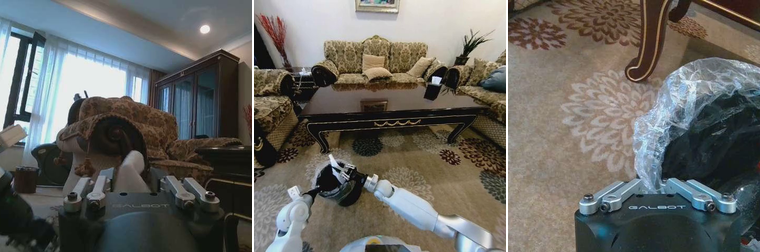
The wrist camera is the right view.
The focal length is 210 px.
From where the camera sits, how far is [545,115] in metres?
0.565

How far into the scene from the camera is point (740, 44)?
4.307ft

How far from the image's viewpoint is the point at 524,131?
519 millimetres

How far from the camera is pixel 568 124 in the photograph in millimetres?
566

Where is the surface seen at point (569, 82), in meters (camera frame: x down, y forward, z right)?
(-0.141, 0.672, -0.207)

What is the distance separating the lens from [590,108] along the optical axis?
2.047 ft

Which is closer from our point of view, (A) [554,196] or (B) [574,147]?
(A) [554,196]

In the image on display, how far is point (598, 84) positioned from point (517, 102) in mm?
247

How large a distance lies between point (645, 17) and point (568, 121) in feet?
1.220

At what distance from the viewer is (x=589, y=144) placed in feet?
1.778

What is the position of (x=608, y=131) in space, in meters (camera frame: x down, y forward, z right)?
(0.016, 0.585, -0.071)

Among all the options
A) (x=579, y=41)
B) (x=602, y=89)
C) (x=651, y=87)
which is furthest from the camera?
(x=579, y=41)

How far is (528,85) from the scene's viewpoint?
0.617m

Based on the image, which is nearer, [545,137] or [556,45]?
[545,137]

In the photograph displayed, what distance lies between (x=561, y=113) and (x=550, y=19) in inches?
21.02

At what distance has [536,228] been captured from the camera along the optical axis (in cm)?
39.1

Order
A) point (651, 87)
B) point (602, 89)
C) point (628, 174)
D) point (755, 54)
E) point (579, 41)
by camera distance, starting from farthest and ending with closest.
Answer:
point (755, 54), point (579, 41), point (651, 87), point (602, 89), point (628, 174)

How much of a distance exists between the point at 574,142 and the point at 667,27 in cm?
93.2

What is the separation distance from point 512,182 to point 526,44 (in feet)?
1.714

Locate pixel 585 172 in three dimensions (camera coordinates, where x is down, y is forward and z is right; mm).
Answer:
(110, 487, -113)

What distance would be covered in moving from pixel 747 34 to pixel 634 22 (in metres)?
0.927

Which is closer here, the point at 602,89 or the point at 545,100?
the point at 545,100

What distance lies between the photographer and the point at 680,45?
3.488 ft
